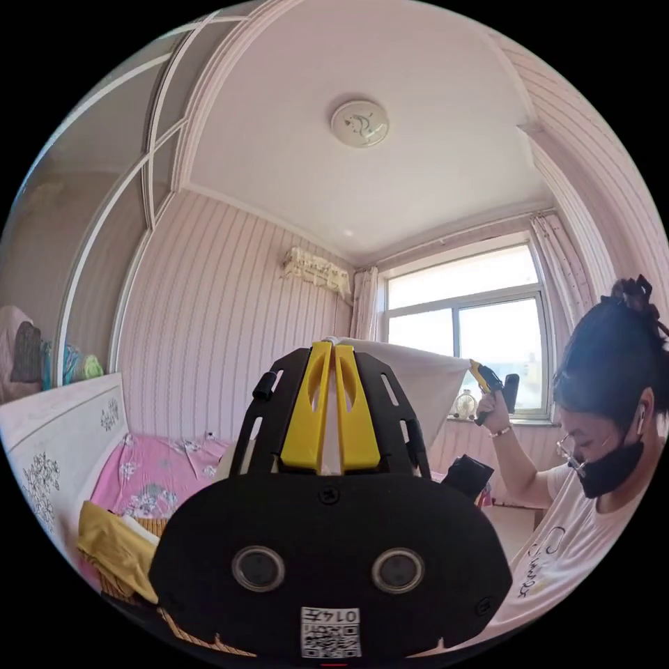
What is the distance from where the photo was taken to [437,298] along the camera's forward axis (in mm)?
2365

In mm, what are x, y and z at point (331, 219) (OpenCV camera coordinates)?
(-91, -1493, 2137)

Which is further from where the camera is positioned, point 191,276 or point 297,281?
point 297,281

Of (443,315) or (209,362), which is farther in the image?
(443,315)

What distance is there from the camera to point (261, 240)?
6.466 ft

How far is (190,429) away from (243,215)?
230.7 centimetres

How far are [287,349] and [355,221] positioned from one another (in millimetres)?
1754

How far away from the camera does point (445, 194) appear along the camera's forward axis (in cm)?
153.9

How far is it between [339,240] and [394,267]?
0.862 meters

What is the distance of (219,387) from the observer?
5.405 ft

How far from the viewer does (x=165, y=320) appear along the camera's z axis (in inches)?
52.08

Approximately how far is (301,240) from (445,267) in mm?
1967

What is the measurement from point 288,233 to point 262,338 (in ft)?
4.474

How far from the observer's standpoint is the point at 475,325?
1.947m

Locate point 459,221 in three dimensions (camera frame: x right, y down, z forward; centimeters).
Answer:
(147.9, -146.0, 185.6)

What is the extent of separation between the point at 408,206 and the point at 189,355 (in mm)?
2724

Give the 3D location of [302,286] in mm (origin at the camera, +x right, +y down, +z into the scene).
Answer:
(-453, -674, 2335)

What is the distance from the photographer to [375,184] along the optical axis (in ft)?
5.226

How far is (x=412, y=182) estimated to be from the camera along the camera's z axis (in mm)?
1503

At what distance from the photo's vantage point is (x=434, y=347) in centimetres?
229.3
